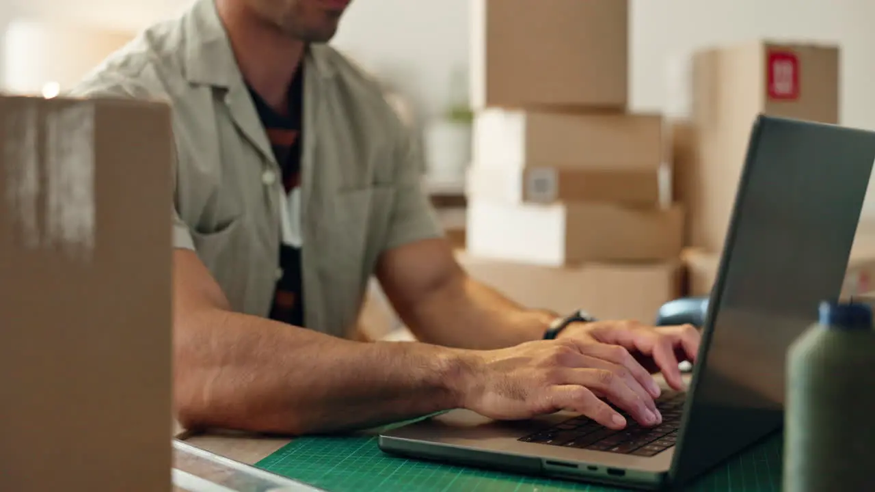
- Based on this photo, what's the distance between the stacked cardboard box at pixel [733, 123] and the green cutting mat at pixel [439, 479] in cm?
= 91.0
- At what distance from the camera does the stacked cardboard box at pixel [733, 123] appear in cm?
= 188.2
